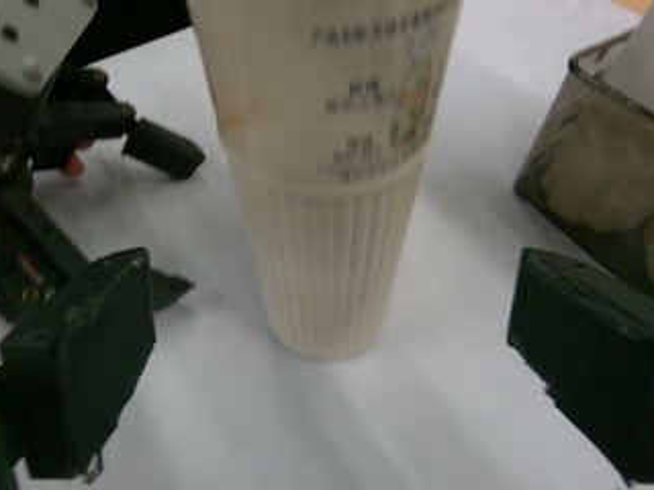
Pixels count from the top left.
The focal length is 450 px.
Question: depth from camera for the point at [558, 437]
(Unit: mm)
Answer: The camera is separated from the point at [558, 437] by 179 mm.

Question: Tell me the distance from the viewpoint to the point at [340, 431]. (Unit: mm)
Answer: The point at [340, 431] lies at roughly 180 mm from the camera.

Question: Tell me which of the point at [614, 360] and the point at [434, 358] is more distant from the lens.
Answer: Between the point at [614, 360] and the point at [434, 358], the one lying at greater depth is the point at [434, 358].

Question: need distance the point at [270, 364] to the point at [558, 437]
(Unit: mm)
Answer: In the real scene, the point at [270, 364] and the point at [558, 437] are separated by 118 mm, point to point.

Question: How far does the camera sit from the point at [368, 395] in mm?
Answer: The range from the camera to the point at [368, 395] is 188 mm.

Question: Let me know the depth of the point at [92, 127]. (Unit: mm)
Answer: Relative to the camera, the point at [92, 127] sits at a depth of 209 mm.

